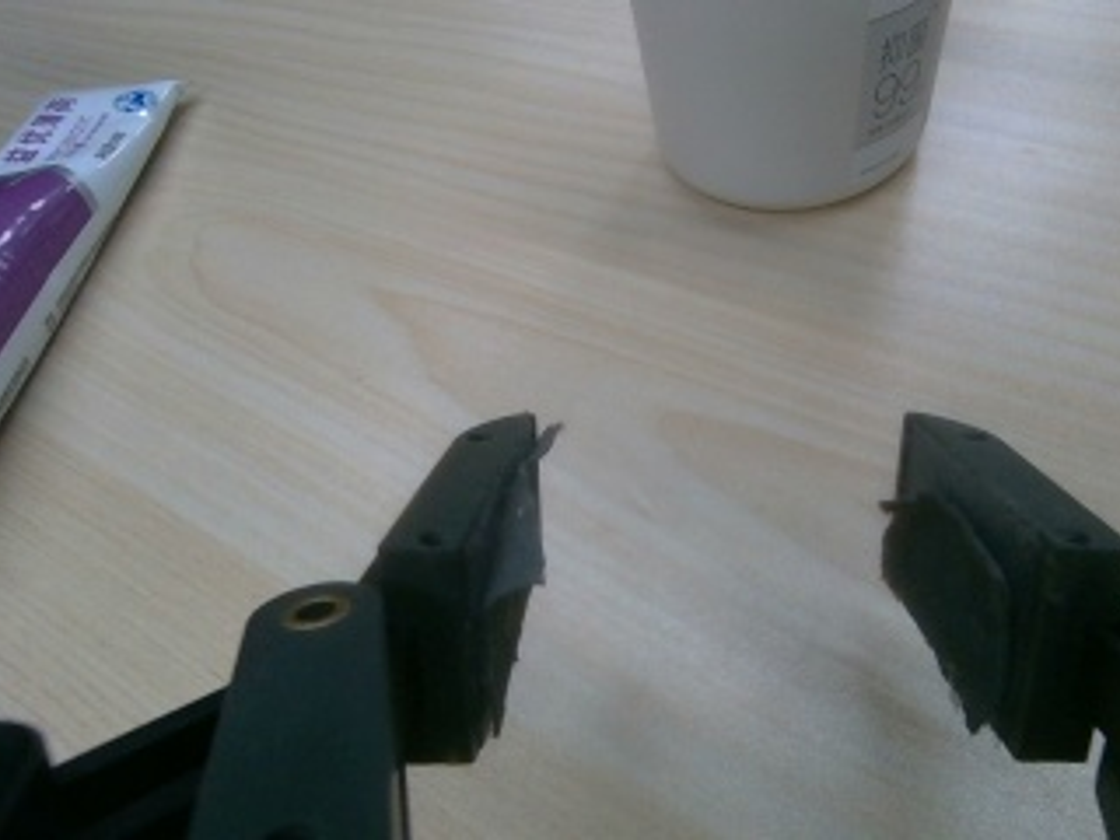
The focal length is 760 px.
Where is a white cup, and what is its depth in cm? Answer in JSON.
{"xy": [796, 96], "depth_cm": 15.9}
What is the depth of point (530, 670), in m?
0.131
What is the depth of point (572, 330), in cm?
17.6
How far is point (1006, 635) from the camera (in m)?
0.073
